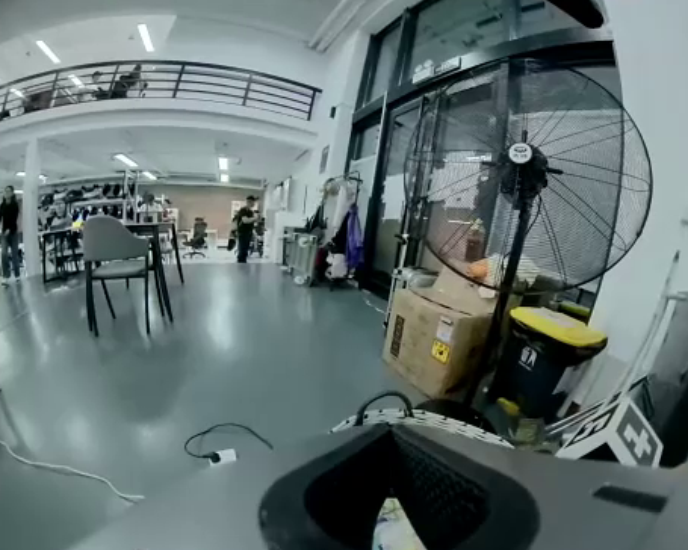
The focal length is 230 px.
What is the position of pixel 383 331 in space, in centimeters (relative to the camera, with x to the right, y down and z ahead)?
(32.2, 47.3, 184.0)

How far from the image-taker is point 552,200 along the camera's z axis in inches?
46.26

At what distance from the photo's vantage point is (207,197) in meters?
6.131

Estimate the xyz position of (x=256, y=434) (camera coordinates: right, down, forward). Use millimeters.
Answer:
(-366, 600, 751)

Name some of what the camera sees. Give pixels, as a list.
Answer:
- large floor fan (531, 207)

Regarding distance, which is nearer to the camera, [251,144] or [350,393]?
[350,393]

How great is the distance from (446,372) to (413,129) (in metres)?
2.668

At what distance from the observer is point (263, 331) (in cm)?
167.4

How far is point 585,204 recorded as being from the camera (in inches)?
37.92

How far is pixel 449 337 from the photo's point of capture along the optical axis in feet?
3.038

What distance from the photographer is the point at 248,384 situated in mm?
1053

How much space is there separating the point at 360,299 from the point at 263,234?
4.047 meters

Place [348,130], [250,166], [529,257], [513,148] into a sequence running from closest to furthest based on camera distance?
[513,148], [529,257], [348,130], [250,166]

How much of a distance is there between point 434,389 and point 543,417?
0.565 metres

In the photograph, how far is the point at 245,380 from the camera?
1092 millimetres

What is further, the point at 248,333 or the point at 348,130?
the point at 348,130

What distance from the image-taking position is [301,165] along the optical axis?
16.594ft

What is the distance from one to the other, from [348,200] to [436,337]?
232.6 cm
